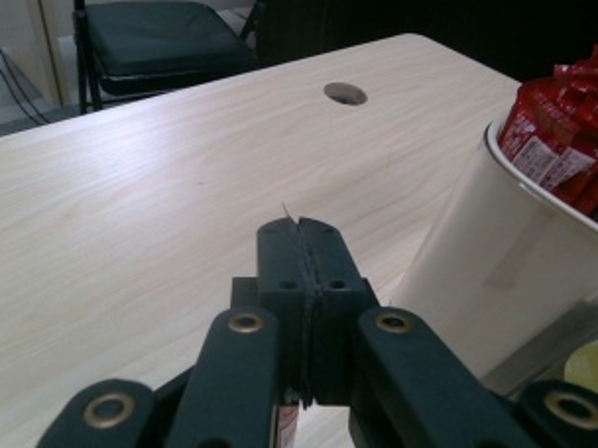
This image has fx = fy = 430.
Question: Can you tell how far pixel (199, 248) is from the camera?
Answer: Approximately 28.6cm

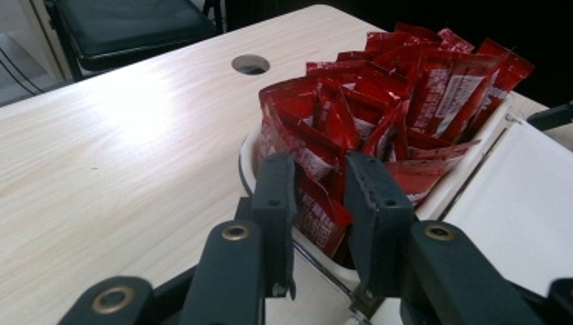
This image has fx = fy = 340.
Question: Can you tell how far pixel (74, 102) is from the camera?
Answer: Approximately 34.3cm

